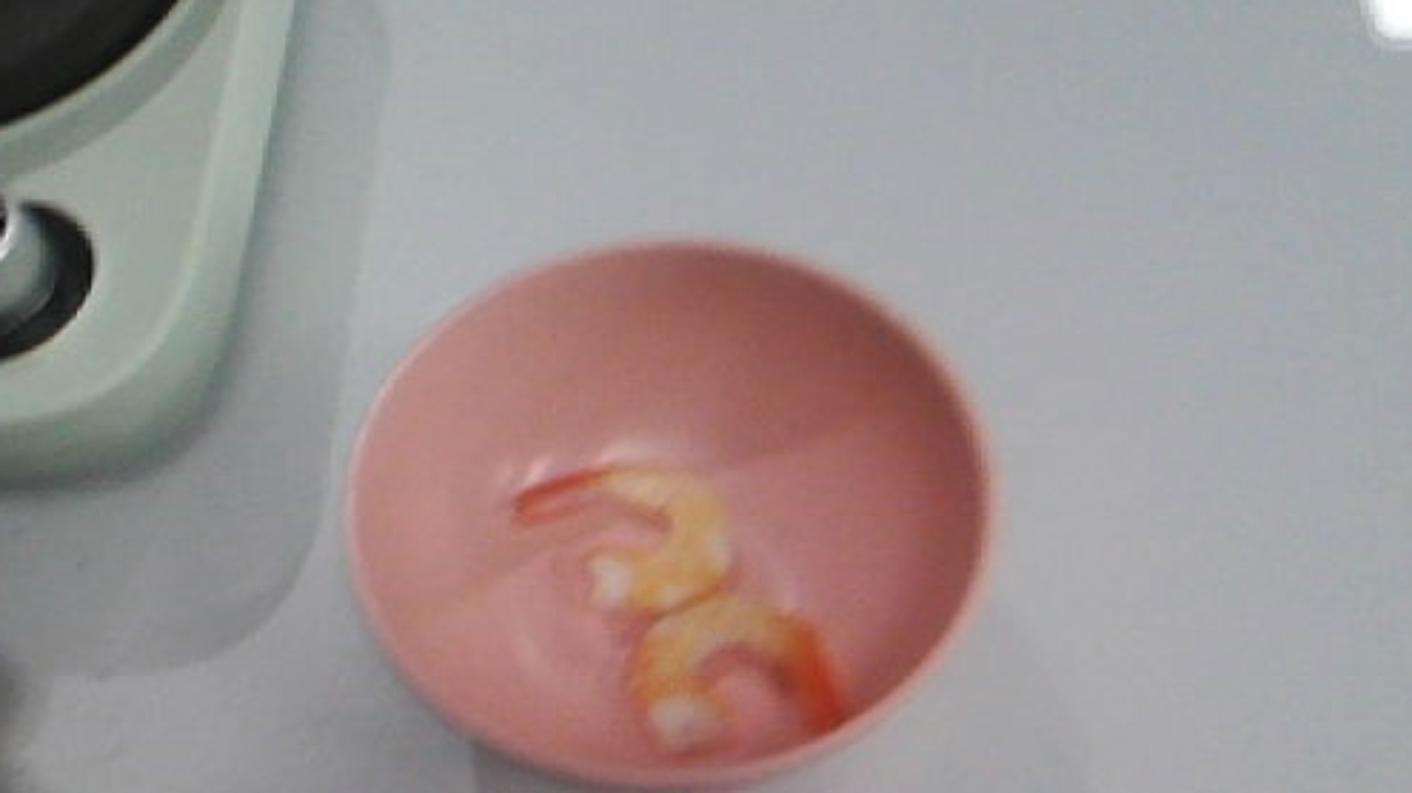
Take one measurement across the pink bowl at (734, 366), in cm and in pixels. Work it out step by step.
Physical size ≈ 13.1 cm
Edges: (346, 514), (988, 514)
Size in the image = 988 - 346 = 642 px
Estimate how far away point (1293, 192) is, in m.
0.369
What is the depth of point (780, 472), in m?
0.335
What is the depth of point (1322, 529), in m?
0.326
